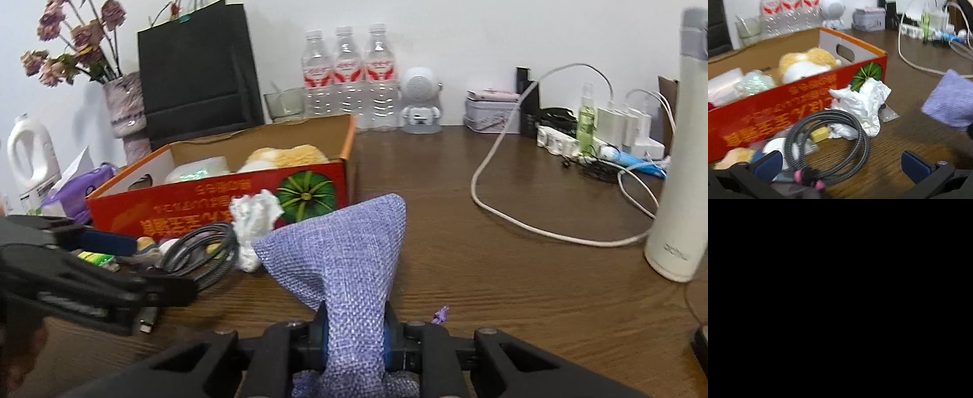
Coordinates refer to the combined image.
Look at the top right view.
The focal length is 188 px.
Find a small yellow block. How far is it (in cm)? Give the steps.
Pixel: (819, 135)
Opposite edges: (810, 139), (828, 130)
Apparent size = sqrt((828 - 810)^2 + (139 - 130)^2) = 20 px
Real size ≈ 2.4 cm
Depth = focal length * real size / apparent size = 188 * 2.4 / 20 = 22.6 cm
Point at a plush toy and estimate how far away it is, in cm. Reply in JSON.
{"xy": [806, 63], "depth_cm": 27.8}
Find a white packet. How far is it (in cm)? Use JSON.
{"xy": [723, 85], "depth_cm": 27.4}
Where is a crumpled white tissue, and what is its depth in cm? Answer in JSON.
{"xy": [863, 101], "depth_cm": 20.3}
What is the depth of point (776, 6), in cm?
48.3
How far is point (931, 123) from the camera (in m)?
0.244
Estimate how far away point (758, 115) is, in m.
0.196
